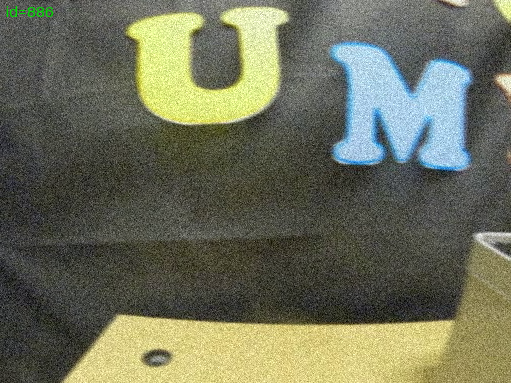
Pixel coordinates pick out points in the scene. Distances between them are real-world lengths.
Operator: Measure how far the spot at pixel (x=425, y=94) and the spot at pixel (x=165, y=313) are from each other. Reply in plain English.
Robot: About 37.0 inches.
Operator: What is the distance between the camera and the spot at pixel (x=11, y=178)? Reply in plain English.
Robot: It's roughly 28.4 inches from the lens.
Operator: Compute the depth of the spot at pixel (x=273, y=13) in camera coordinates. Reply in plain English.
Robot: About 27.7 inches from the camera.
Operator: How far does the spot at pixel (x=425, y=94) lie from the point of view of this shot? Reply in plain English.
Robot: About 28.9 inches.
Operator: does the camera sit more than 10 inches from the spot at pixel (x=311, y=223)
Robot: yes
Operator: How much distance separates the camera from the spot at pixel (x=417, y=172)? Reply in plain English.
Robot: It's 29.5 inches away.
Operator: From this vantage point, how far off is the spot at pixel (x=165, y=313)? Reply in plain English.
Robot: Looks like 29.9 inches.
